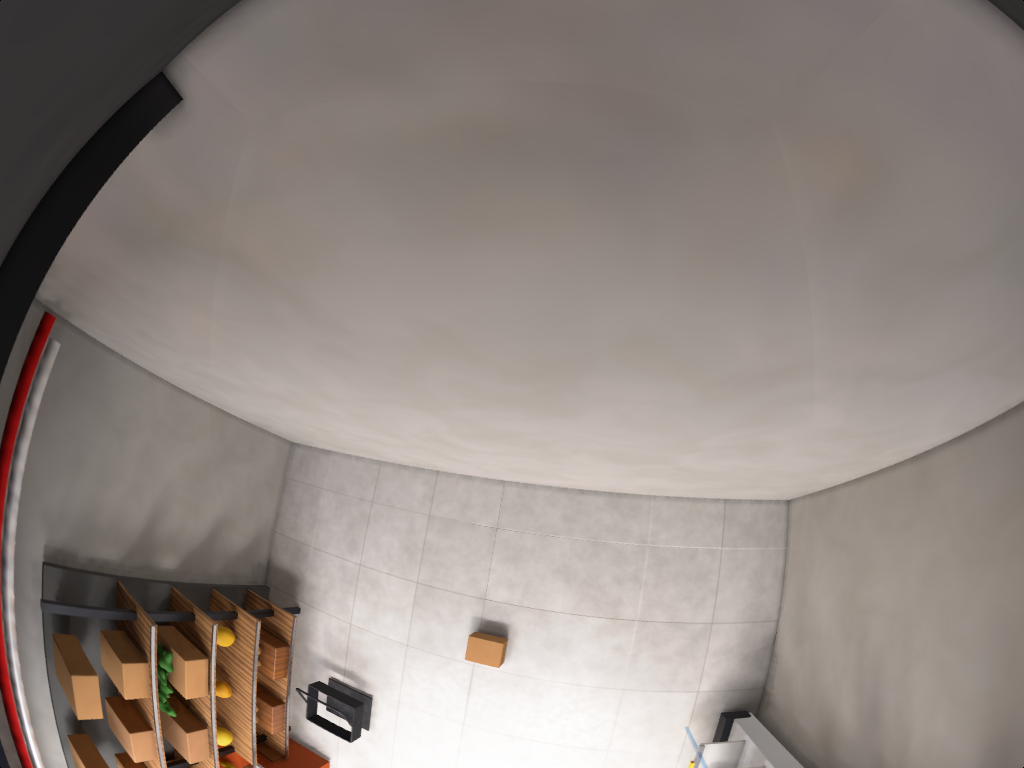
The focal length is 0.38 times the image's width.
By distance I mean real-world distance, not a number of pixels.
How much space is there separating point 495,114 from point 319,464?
12.735 feet

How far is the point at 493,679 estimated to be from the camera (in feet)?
7.986

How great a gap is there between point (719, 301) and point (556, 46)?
46.8 cm

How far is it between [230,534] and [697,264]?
4048 millimetres

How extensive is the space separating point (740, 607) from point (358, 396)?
301.6cm

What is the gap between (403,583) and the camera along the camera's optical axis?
2897 millimetres

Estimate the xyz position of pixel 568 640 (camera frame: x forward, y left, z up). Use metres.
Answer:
(2.469, -0.431, -1.956)

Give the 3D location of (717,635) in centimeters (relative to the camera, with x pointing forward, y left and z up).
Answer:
(221.6, -157.3, -192.5)

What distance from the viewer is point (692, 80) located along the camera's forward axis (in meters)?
0.258

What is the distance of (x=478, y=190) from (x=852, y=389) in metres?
0.995

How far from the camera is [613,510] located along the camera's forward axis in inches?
110.63

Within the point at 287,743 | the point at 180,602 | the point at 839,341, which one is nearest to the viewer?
the point at 839,341

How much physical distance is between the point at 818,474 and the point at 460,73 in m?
2.292

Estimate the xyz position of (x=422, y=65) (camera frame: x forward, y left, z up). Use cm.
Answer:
(28.9, 9.0, 32.2)

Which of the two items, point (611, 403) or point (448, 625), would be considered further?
point (448, 625)

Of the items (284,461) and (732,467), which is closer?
(732,467)

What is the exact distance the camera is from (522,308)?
2.308 ft

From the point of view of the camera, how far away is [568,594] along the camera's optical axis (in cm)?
262.1

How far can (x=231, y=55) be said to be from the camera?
0.242 meters

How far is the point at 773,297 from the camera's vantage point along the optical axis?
0.520 m

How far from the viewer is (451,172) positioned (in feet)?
1.405

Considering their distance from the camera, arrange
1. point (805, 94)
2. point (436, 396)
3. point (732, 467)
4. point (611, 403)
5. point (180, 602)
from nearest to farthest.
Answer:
point (805, 94), point (611, 403), point (436, 396), point (732, 467), point (180, 602)

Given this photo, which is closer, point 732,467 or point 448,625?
point 732,467
